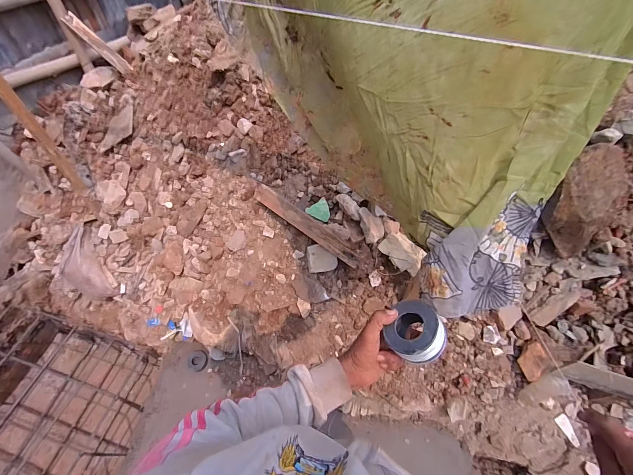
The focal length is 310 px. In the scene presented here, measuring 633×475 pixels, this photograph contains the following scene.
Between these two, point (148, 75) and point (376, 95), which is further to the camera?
point (148, 75)

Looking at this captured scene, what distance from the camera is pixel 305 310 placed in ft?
4.183

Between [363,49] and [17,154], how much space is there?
6.889ft

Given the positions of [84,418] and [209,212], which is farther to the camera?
[84,418]

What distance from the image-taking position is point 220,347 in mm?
1384

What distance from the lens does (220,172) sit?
1.425m

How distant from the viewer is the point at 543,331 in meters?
1.371

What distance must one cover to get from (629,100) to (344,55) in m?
1.386

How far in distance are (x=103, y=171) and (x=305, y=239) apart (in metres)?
1.195

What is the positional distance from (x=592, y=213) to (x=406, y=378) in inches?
36.67

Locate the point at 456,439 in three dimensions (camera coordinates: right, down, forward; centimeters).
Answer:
(61.4, 88.6, 136.2)

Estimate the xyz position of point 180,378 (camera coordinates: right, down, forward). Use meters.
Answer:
(-0.641, 0.661, 1.457)

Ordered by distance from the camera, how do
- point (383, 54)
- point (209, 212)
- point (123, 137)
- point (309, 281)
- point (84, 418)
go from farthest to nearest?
1. point (84, 418)
2. point (123, 137)
3. point (209, 212)
4. point (309, 281)
5. point (383, 54)

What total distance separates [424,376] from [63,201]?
6.647ft

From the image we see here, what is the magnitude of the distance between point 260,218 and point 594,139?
1.315 meters

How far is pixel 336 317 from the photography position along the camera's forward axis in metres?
1.292

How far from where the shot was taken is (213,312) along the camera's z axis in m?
1.353

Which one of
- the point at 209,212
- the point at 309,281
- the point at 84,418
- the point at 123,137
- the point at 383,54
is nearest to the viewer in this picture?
the point at 383,54

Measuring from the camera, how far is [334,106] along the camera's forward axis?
0.725 metres

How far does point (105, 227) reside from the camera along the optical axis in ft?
5.329

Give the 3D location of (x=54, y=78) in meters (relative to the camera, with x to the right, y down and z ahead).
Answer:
(-1.477, -0.893, 1.746)

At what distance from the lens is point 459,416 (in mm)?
1338

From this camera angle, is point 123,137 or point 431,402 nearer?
point 431,402
